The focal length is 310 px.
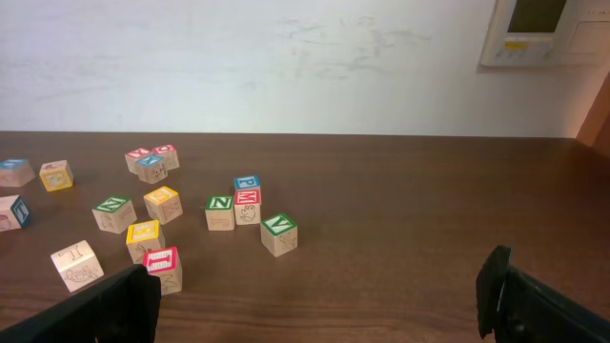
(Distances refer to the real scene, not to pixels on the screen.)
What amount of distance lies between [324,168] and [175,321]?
316mm

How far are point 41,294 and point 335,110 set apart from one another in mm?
504

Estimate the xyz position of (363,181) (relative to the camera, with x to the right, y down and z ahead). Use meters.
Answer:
(0.094, 0.017, 0.475)

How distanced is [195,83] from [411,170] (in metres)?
0.419

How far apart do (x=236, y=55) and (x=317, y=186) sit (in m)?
0.287

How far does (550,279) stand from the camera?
313 millimetres

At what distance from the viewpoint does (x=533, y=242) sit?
36.1 cm

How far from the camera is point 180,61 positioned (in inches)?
22.02

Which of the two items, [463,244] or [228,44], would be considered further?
[228,44]

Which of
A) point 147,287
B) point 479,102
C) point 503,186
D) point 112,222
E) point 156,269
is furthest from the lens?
point 479,102

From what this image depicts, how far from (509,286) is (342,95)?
54.3 cm

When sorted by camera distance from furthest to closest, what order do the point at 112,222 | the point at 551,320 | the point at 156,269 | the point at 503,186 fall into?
the point at 503,186 > the point at 112,222 > the point at 156,269 > the point at 551,320

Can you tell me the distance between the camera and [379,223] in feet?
1.270

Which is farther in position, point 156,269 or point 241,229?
point 241,229

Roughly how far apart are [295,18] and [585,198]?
525 millimetres

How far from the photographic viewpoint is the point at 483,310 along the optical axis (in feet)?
0.292

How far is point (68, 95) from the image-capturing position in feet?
1.936

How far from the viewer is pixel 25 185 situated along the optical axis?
0.448 metres

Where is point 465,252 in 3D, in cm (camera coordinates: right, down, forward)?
(18.3, 9.1, 34.5)

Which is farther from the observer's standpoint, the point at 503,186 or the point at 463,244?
the point at 503,186

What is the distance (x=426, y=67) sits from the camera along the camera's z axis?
1.863 feet

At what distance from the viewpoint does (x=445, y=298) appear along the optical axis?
0.952 ft

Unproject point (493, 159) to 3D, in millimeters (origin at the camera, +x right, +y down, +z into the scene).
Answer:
(340, -19, 546)
